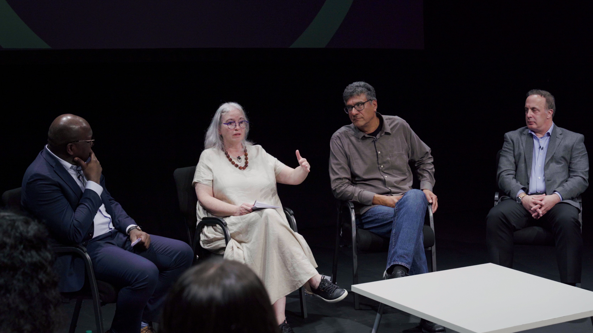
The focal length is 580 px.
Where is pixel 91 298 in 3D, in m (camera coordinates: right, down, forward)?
(-0.89, 0.58, 2.52)

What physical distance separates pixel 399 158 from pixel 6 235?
9.74ft

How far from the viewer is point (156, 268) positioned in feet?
8.66

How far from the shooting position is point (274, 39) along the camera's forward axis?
4543 mm

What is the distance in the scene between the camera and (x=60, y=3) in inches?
151

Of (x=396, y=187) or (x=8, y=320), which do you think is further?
(x=396, y=187)

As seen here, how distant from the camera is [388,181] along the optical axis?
3.60 metres

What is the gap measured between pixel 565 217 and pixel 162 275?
2.25 m

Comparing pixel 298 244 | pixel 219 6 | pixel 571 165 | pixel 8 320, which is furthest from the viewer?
pixel 219 6

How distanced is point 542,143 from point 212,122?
209cm

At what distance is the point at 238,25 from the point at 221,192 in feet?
5.52

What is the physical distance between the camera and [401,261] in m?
3.06

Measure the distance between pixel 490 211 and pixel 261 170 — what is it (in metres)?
1.41

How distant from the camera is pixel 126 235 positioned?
2.88 m

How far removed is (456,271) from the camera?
8.48ft

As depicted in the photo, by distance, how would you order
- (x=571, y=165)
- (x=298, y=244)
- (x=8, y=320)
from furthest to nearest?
1. (x=571, y=165)
2. (x=298, y=244)
3. (x=8, y=320)

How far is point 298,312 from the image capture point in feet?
11.0

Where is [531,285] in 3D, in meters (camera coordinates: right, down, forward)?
(0.94, 0.48, 2.34)

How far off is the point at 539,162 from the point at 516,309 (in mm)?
1881

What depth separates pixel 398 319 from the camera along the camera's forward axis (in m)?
3.17

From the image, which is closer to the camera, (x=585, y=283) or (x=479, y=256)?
(x=585, y=283)

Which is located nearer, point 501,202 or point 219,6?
point 501,202

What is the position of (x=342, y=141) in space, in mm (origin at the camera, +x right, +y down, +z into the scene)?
(291, -157, 3650)
